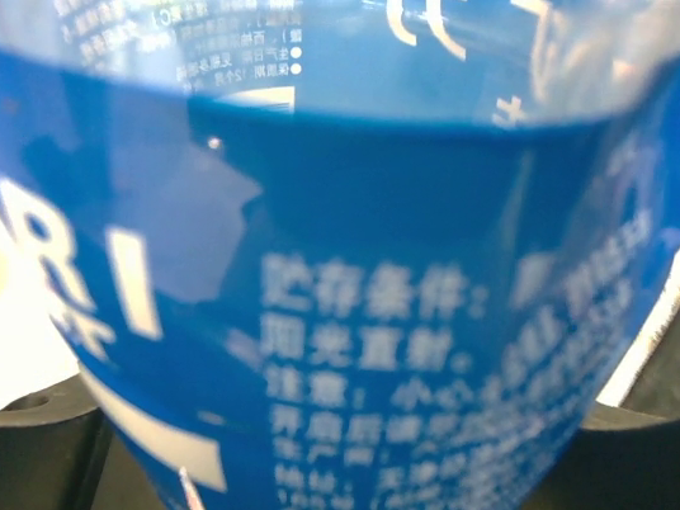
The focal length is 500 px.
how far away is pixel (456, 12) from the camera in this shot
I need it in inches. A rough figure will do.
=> ~9 in.
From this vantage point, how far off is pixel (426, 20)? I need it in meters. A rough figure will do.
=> ~0.23 m.
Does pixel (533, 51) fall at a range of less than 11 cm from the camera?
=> No.
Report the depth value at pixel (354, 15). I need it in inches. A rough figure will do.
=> ~9 in.
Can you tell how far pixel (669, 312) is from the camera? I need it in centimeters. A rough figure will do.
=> ~26 cm.
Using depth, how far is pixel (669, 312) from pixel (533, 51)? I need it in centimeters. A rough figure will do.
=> ~15 cm.
